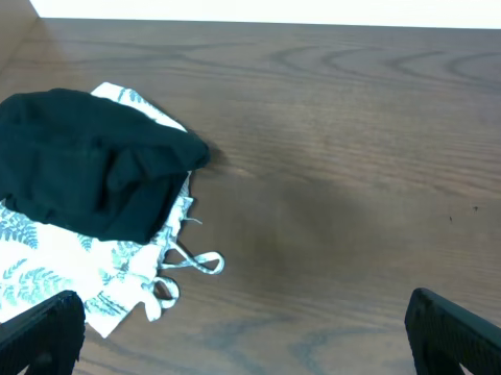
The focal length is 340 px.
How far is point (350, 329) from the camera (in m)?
0.376
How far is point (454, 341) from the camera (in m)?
0.074
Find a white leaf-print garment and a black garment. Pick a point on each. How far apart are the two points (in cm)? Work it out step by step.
White leaf-print garment: at (21, 259), depth ≈ 36.6 cm
Black garment: at (86, 166), depth ≈ 33.7 cm
Gap in the image plane ≈ 13.1 cm
Depth gap = 36.6 − 33.7 = 2.9 cm
Distance = √(gap in the image plane² + depth gap²) = √(13.1² + 2.9²) = 13.4 cm
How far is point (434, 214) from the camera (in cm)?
43.5
